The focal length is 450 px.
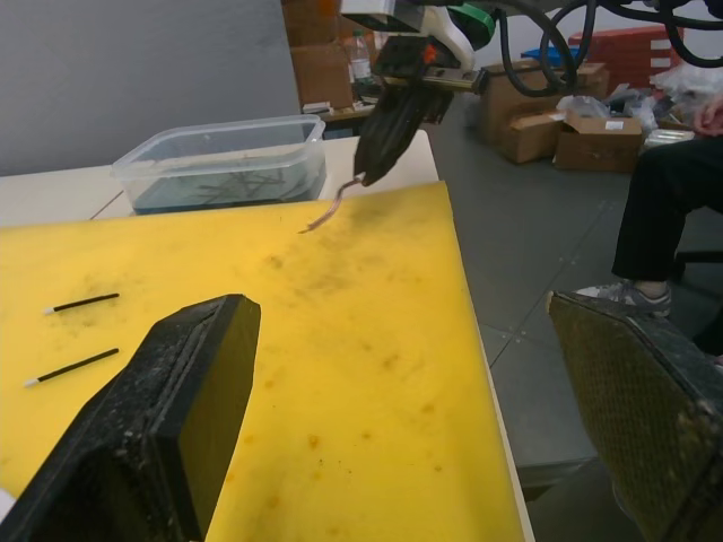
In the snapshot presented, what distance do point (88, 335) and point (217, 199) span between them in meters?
0.190

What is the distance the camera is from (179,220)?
41.3 centimetres

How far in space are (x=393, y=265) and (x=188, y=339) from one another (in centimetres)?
24.0

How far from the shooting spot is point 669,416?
6.3cm

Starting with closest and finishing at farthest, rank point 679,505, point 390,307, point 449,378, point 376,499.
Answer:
point 679,505 < point 376,499 < point 449,378 < point 390,307

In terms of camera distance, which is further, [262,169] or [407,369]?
[262,169]

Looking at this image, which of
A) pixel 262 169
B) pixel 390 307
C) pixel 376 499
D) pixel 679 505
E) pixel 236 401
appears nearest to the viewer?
pixel 679 505

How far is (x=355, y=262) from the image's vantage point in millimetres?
316

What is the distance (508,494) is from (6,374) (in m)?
0.285

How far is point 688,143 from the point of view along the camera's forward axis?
1.012 meters

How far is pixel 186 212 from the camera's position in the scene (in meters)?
0.426

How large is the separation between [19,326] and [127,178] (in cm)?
18.3

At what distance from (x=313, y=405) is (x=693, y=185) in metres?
1.129

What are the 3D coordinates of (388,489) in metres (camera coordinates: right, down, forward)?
(0.010, 0.087, 0.177)

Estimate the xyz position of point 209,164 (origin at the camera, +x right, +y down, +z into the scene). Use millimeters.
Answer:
(-141, -99, 408)

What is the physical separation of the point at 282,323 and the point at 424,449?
0.118 metres

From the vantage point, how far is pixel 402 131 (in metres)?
0.303

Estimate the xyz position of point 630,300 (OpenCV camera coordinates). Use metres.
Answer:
(0.776, 0.084, 1.273)

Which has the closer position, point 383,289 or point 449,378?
point 449,378

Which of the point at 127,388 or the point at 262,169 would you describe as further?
the point at 262,169

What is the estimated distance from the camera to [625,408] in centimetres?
7.3

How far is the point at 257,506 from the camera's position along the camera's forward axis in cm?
17.7

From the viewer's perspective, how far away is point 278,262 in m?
0.329
